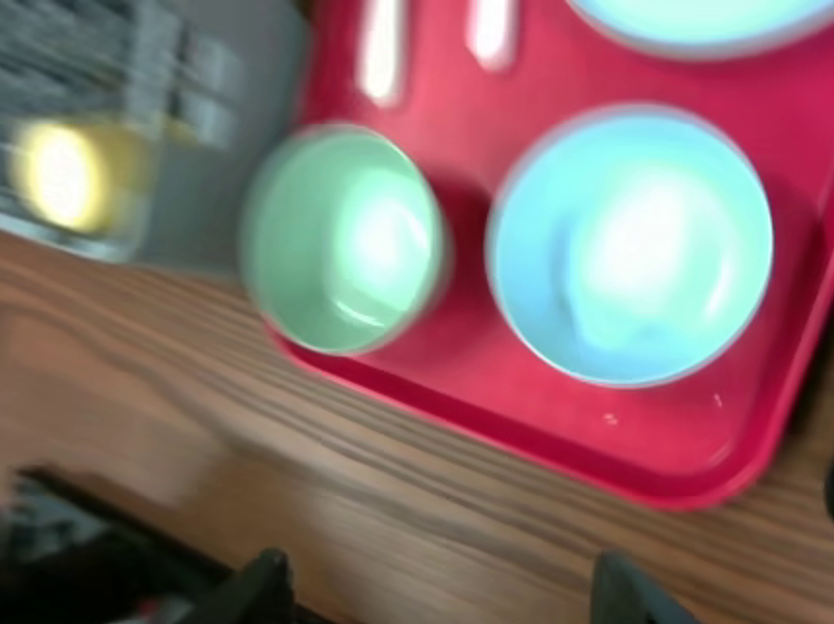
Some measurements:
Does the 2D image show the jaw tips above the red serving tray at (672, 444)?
No.
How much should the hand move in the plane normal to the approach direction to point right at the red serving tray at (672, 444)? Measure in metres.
right by 0.114; down by 0.102
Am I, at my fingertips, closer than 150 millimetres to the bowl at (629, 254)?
No.
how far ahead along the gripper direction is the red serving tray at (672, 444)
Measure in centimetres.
19.2
